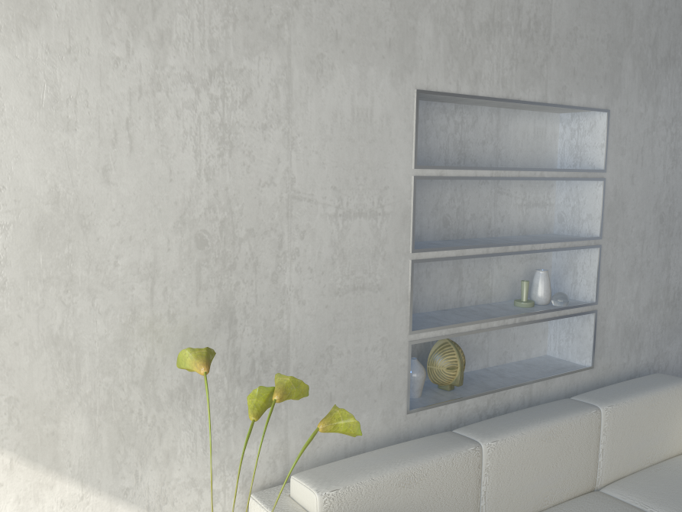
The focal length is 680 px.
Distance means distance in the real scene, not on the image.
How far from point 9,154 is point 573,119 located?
2018mm

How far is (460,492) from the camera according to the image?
6.33 feet

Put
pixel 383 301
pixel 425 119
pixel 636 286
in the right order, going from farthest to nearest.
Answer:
pixel 636 286
pixel 425 119
pixel 383 301

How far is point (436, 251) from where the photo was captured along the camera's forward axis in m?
2.09

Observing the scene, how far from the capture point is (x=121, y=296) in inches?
61.6

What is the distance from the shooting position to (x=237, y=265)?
1.72 m

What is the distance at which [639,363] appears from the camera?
2797mm

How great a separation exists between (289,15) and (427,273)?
1.03 meters

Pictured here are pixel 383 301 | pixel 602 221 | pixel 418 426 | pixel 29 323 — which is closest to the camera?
pixel 29 323

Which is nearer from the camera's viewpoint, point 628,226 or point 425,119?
point 425,119

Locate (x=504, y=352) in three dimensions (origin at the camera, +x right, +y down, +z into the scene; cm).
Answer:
(64, 38, 264)

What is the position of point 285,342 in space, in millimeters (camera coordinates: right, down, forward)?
(-150, 233, 1826)

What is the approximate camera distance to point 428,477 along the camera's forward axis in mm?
1848

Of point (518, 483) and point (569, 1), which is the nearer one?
point (518, 483)

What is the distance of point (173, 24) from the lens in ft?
5.11

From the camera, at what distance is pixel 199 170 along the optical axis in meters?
1.63

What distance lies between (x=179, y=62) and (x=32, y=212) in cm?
47

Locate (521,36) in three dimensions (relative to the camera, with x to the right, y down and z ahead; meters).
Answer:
(0.59, -0.72, 2.19)

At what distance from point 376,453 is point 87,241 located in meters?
0.96

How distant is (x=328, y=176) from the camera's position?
1.84m

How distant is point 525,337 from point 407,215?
98 cm

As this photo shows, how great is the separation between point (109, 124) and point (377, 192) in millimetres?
763

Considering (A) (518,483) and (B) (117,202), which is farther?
(A) (518,483)
